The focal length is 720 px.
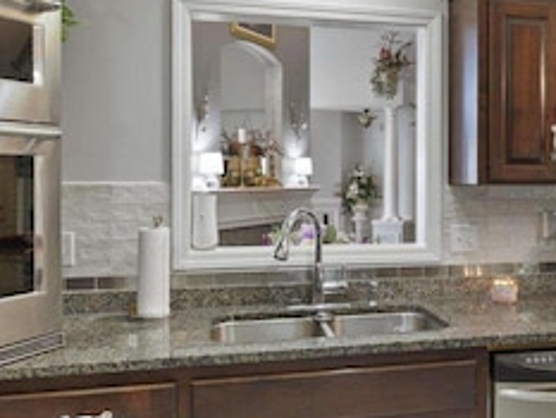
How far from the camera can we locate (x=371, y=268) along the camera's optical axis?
2.89 metres

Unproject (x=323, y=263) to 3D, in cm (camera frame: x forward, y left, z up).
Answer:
(283, -19, -21)

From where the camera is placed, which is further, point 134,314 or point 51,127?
point 134,314

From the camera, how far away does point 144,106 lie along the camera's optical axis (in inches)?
109

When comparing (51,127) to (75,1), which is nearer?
(51,127)

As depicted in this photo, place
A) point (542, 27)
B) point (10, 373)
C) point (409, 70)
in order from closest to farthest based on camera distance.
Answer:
1. point (10, 373)
2. point (542, 27)
3. point (409, 70)

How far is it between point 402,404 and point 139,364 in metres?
0.77

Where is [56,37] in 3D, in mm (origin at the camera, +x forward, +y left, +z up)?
(2139, 614, 495)

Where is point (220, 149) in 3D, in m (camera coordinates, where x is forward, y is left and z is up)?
(4.04, 0.29, 0.34)

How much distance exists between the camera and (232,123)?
4.38m

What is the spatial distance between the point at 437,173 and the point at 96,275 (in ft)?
4.45

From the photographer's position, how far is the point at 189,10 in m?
2.75

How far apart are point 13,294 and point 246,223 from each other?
1.96 m

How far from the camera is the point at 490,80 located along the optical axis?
101 inches

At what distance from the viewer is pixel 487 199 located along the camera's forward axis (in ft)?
9.57

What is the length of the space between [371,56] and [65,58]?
2328 mm

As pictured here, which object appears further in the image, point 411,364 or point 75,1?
point 75,1

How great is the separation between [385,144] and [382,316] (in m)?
2.27

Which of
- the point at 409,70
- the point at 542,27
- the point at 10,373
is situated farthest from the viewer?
the point at 409,70

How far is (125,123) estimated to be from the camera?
2.76m

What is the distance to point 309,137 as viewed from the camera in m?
4.76

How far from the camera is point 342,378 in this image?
2.16 meters

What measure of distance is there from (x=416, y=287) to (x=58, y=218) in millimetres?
1394
